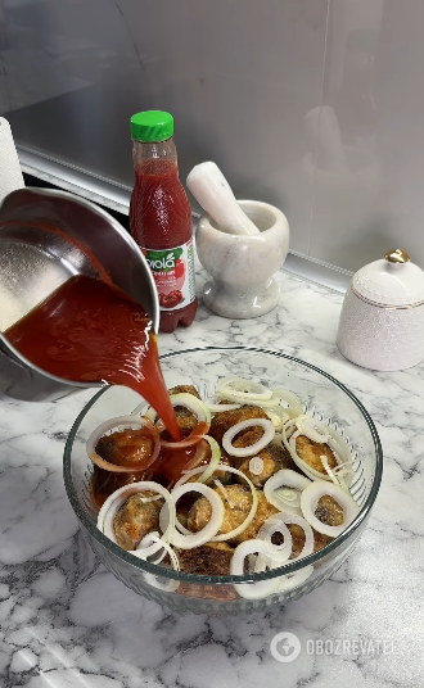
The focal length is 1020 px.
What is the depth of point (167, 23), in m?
1.161
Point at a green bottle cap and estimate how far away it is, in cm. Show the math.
Position in the image: (152, 126)
Endpoints: (131, 127), (172, 125)
Apparent size = sqrt((172 - 131)**2 + (127 - 125)**2) = 41 px
Physical size ~ 3.9 cm
Distance from the camera = focal length * physical size / apparent size = 1020 * 3.9 / 41 = 97.0 cm
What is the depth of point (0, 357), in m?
0.717
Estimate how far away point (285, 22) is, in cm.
104.3
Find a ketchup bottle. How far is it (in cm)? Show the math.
Position in the image: (163, 218)
Endpoints: (148, 113), (176, 326)
Apparent size = sqrt((176 - 148)**2 + (326 - 113)**2) = 215 px
Physical size ~ 21.5 cm
Distance from the camera = focal length * physical size / apparent size = 1020 * 21.5 / 215 = 102.0 cm
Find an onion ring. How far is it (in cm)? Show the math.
Position in the image: (252, 508)
Endpoints: (202, 467), (247, 526)
Apparent size = sqrt((247 - 202)**2 + (526 - 467)**2) = 74 px
Physical size ~ 5.8 cm
Distance from the camera = focal length * physical size / apparent size = 1020 * 5.8 / 74 = 79.9 cm
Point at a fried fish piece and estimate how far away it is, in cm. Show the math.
Position in the image: (233, 512)
Endpoints: (189, 515), (278, 510)
Apparent size = sqrt((278 - 189)**2 + (515 - 510)**2) = 89 px
Physical size ~ 7.0 cm
Distance from the camera = focal length * physical size / apparent size = 1020 * 7.0 / 89 = 80.2 cm
